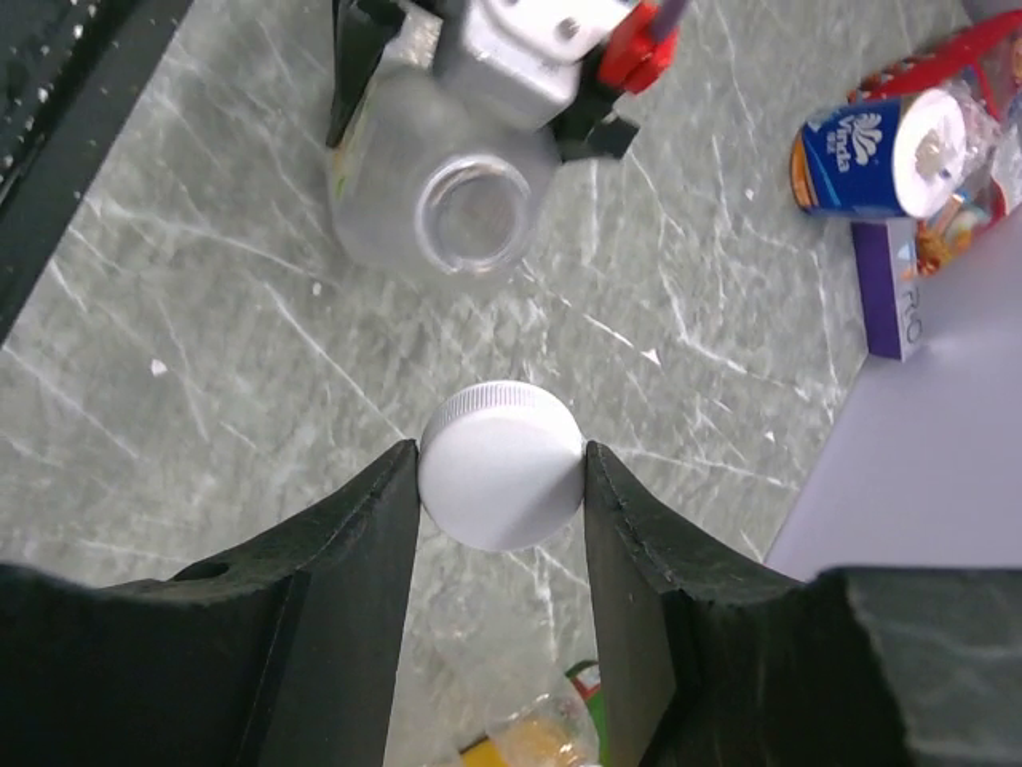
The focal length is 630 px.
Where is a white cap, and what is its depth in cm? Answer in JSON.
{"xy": [502, 467], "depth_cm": 14.2}
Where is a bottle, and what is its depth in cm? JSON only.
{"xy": [438, 184], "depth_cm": 19.6}
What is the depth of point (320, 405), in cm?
43.2
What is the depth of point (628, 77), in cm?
19.2
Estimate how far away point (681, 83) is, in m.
0.517
